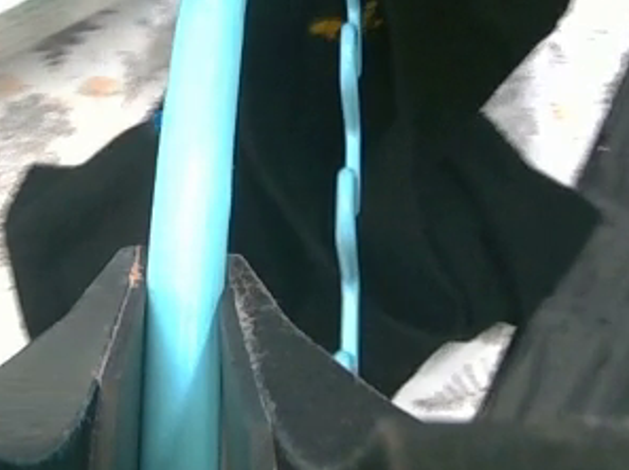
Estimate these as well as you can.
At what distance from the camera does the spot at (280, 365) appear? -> Roughly 3.7 in
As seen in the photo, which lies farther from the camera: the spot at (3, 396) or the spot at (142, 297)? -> The spot at (142, 297)
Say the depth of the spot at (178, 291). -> Roughly 4.7 in
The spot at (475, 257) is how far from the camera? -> Roughly 15.6 in
